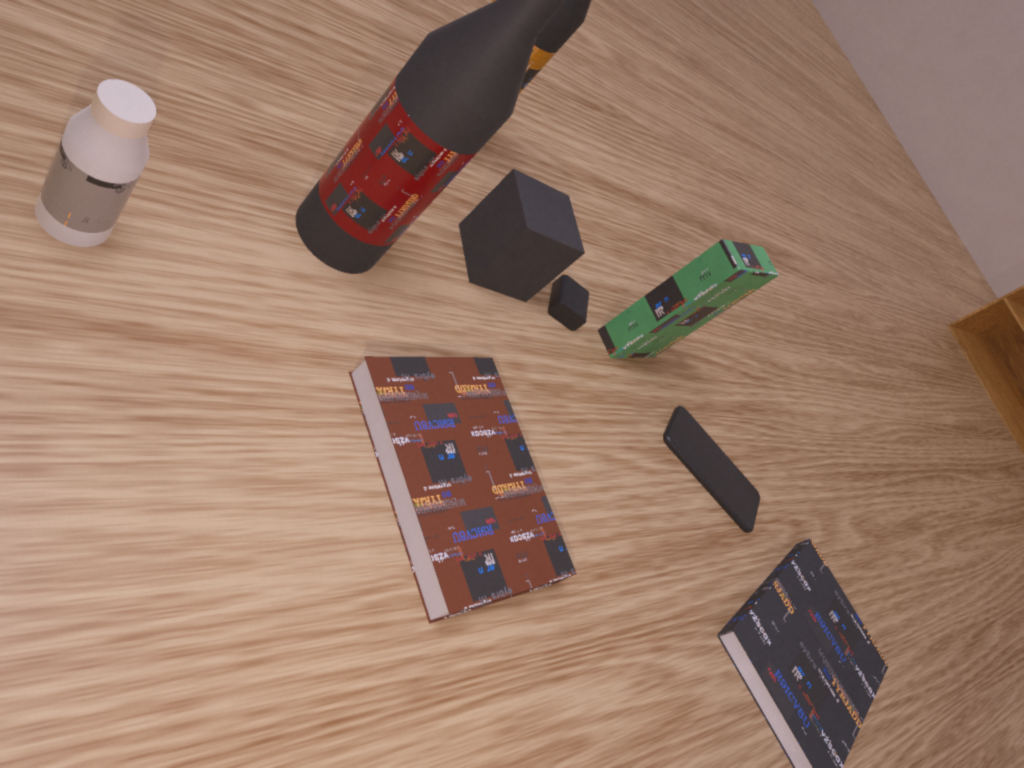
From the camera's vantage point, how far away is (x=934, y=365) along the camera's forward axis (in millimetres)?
1658

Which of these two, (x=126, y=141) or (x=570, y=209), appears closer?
(x=126, y=141)

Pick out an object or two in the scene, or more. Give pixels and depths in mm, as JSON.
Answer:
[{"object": "bottle", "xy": [96, 165], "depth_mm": 424}]

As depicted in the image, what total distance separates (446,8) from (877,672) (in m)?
0.93

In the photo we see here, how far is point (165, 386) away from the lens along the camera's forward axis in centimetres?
46.8

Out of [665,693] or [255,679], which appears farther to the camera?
[665,693]

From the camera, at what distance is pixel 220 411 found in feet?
1.59

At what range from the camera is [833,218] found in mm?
1703

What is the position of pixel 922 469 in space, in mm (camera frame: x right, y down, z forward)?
(696, 145, 1286)

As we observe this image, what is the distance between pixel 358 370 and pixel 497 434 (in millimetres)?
122

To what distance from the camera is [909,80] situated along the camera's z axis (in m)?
2.88

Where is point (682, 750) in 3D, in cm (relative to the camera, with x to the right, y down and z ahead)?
(13.6, 29.2, 60.4)

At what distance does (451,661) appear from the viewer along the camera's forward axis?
0.51 metres

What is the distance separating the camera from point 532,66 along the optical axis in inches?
28.53

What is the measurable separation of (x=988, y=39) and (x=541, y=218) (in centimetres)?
282.3

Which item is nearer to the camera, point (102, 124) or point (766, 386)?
point (102, 124)

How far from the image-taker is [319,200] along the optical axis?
582mm

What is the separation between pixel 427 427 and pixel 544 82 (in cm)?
67.1
